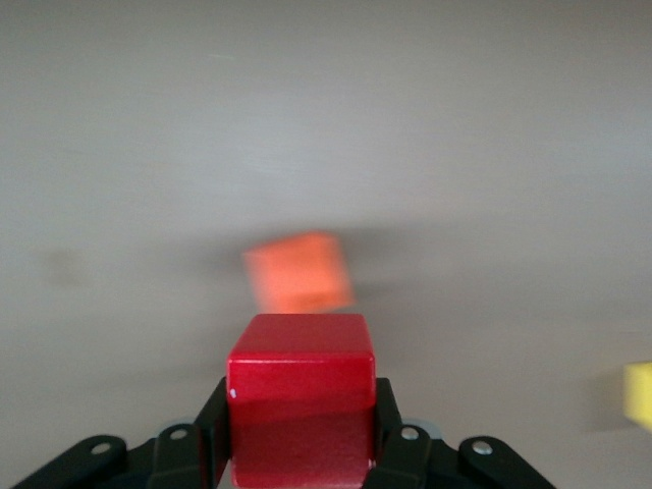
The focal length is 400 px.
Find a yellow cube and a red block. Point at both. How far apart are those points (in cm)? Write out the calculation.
Yellow cube: pixel (637, 399), depth ≈ 35.0 cm
Red block: pixel (300, 369), depth ≈ 13.6 cm
Gap in the image plane ≈ 30.1 cm
Depth gap = 35.0 − 13.6 = 21.4 cm
Total distance = √(gap in the image plane² + depth gap²) = √(30.1² + 21.4²) = 36.9 cm
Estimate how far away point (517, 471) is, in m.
0.097
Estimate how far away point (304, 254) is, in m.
0.264
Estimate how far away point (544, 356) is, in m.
0.336
